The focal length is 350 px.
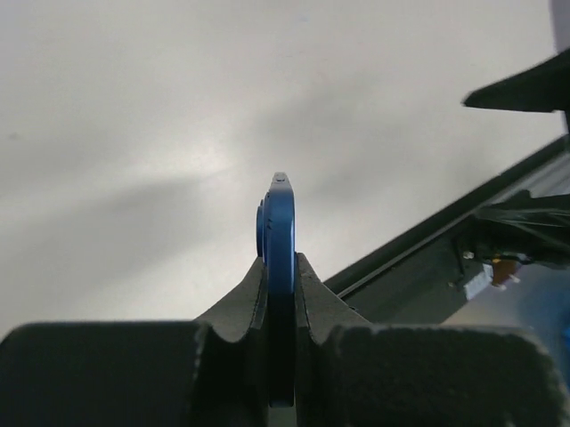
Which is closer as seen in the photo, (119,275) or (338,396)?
(338,396)

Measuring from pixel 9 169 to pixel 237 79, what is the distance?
22.4 cm

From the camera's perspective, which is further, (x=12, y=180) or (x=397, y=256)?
(x=397, y=256)

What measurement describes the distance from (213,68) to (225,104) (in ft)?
0.124

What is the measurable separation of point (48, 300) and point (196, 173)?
180 millimetres

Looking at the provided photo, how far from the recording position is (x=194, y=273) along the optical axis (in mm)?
371

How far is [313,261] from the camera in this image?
0.434m

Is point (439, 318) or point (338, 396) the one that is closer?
point (338, 396)

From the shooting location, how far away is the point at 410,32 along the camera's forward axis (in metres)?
0.461

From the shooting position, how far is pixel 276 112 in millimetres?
392

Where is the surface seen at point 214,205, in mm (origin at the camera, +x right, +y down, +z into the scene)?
(-77, -14, 372)

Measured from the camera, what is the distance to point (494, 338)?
0.108 feet

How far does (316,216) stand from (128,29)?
274 mm

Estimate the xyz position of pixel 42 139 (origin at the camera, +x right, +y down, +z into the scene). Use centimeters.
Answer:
(-21.3, -7.0, 30.1)

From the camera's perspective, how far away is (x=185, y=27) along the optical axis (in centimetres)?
34.1

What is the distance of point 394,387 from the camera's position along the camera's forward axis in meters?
0.030

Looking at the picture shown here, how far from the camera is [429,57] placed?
48.0cm

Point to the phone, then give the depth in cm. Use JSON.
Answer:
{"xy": [280, 227], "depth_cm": 10.7}
